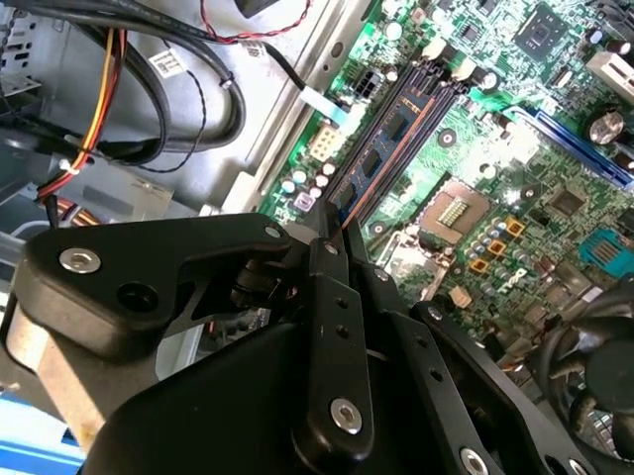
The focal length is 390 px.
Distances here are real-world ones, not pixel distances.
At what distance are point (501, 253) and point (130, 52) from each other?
273mm

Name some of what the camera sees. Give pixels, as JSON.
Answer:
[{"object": "thin bluish-green ram stick", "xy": [381, 148]}]

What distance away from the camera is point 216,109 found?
0.802 ft

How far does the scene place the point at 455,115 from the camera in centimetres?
23.8

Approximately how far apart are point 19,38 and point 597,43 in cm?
31.4

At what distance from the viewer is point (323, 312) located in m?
0.085

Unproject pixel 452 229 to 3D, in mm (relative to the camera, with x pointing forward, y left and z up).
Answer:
(278, -97, 5)

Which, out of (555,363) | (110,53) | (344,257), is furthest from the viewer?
(555,363)

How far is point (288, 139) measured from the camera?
0.251 metres

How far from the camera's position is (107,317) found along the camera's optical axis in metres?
0.062

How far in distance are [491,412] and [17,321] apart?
99 mm

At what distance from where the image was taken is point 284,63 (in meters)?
0.217

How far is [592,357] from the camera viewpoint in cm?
24.1

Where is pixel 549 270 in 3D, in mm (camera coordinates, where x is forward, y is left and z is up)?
(293, -176, -26)

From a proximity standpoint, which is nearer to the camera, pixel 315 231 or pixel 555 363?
pixel 315 231

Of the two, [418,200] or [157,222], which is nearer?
[157,222]

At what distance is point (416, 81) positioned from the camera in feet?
0.728

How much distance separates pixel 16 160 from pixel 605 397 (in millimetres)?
361
